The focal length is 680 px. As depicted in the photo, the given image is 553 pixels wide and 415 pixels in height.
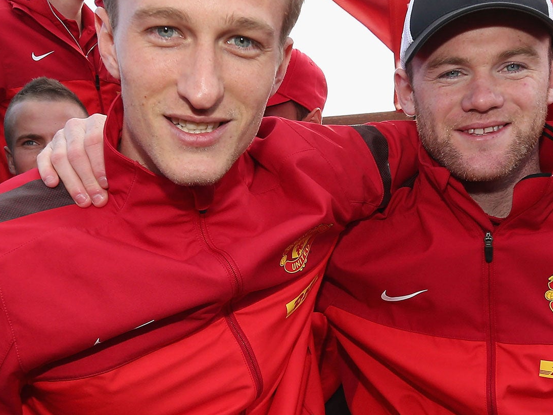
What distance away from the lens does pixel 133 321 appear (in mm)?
1634

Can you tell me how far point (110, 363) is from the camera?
5.53 feet

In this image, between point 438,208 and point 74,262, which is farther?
point 438,208

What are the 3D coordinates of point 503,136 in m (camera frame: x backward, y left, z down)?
(-1.97, -0.68, -0.21)

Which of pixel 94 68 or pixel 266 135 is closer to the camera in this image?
pixel 266 135

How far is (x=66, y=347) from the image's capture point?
158cm

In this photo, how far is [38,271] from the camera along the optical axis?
1567 millimetres

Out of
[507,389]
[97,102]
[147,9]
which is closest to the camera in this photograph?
[147,9]

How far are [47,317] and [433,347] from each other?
1073mm

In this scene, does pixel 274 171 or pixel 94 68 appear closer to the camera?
pixel 274 171

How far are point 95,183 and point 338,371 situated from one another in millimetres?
1135

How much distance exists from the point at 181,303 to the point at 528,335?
3.29 ft

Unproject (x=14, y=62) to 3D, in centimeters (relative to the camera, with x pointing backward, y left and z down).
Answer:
(-354, 127, -71)

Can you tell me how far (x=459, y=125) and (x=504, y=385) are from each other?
772 mm

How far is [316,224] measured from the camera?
188 cm

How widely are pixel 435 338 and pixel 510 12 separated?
101 centimetres

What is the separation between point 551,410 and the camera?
1890mm

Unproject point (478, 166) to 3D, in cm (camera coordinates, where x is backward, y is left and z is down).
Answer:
(-197, -60, -12)

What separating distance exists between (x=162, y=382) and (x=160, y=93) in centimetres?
70

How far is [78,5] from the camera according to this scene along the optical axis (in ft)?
12.8

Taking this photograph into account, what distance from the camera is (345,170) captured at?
202 cm

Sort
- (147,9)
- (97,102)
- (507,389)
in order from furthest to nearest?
(97,102) > (507,389) > (147,9)

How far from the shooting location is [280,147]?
77.9 inches
